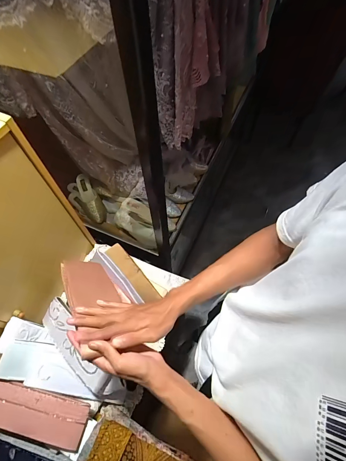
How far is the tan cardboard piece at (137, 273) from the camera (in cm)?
89.2
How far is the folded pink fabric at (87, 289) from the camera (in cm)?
55.8
